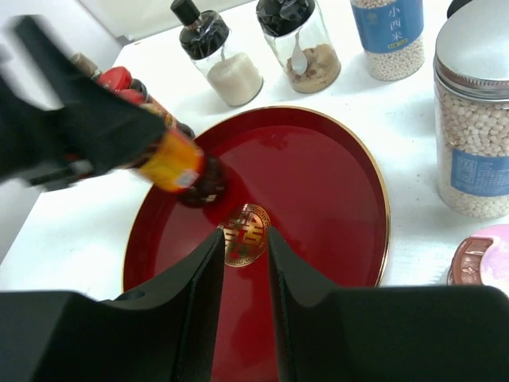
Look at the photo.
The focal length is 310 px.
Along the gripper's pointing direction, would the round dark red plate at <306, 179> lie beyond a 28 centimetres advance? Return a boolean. False
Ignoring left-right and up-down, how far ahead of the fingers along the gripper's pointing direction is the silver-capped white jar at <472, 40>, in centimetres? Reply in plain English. In the gripper's forward direction, the gap from the tips to the silver-capped white jar at <472, 40> measures 6.3 centimetres.
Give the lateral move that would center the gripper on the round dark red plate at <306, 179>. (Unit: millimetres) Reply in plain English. Seen from the wrist camera, the round dark red plate at <306, 179> is offset from the fingertips by 59 millimetres right.
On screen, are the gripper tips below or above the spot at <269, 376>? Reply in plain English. The gripper tips appear above the spot at <269, 376> in the photo.
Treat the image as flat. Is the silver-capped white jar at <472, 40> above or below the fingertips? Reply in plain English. In the image, the silver-capped white jar at <472, 40> is above the fingertips.
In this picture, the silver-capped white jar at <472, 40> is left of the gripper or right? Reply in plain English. With the gripper as reference, the silver-capped white jar at <472, 40> sits to the right.
